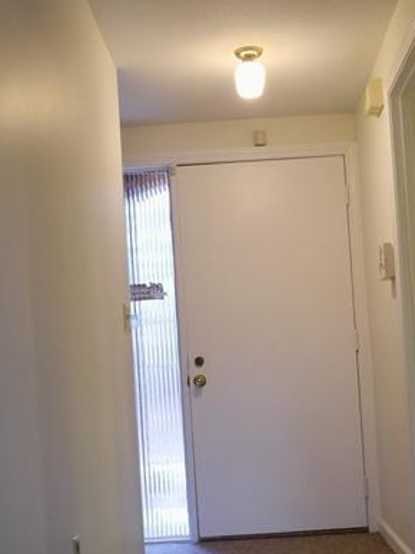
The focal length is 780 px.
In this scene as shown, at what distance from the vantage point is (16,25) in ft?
6.42

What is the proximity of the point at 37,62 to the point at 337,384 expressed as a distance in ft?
8.45

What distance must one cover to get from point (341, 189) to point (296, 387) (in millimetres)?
1105

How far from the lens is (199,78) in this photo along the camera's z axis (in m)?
3.69

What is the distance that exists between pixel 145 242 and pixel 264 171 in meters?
0.76

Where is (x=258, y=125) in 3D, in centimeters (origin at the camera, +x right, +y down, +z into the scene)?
(28, -83, 440)

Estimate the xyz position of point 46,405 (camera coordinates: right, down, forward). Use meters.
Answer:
(-0.40, 0.32, 1.91)

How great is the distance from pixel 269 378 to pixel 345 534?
0.92 meters

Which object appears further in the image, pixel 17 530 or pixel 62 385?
pixel 62 385

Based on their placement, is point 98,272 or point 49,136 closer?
point 49,136

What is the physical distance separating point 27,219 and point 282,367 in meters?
2.49

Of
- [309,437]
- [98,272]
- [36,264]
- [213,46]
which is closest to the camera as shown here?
[36,264]

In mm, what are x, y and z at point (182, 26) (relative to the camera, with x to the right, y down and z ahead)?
(-95, -962, 3152)

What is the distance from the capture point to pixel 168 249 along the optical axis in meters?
4.30

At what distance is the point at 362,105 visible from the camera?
4080 mm

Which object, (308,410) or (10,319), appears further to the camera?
(308,410)

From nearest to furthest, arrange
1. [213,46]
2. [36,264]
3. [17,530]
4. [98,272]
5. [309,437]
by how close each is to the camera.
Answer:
[17,530] < [36,264] < [98,272] < [213,46] < [309,437]

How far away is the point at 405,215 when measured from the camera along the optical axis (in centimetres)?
325

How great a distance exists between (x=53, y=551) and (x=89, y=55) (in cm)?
180

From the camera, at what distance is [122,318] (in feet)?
10.5

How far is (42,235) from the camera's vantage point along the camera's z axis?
2020mm

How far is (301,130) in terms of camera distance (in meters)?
4.38

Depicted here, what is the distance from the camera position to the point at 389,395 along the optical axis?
365 centimetres
